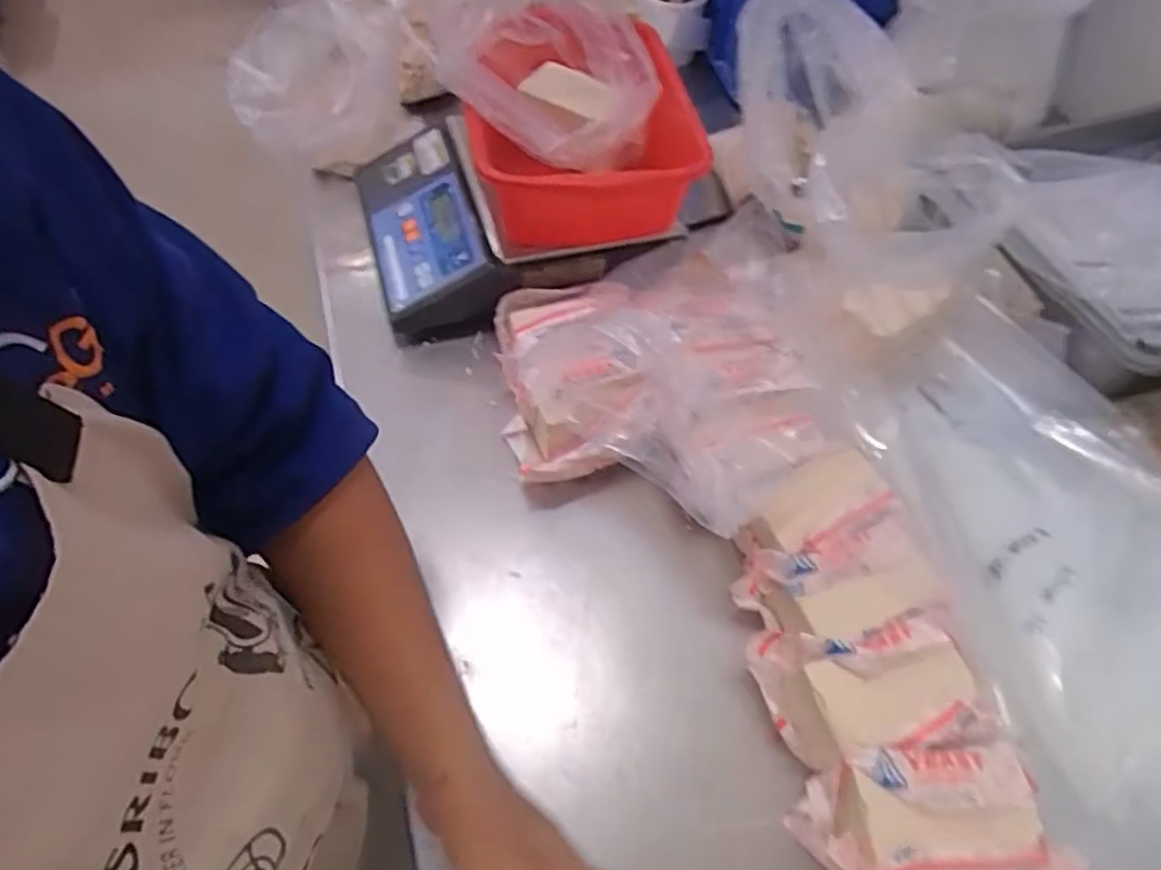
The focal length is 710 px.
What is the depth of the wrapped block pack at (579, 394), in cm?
66.8
